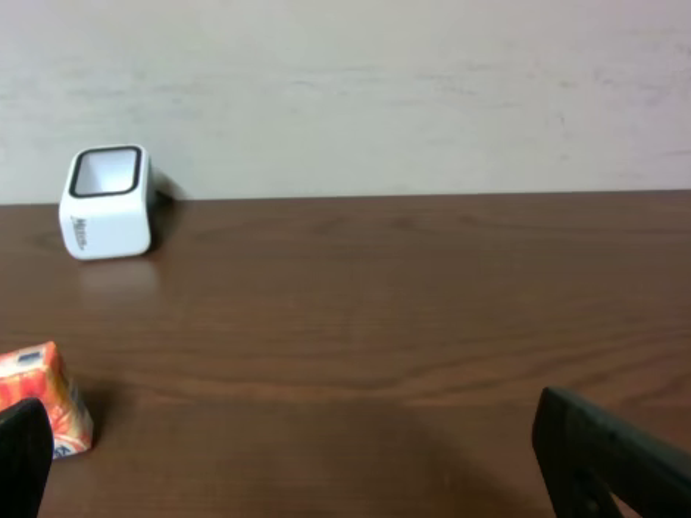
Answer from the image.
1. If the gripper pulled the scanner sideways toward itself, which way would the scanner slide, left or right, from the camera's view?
right
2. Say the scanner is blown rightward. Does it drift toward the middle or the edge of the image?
the middle
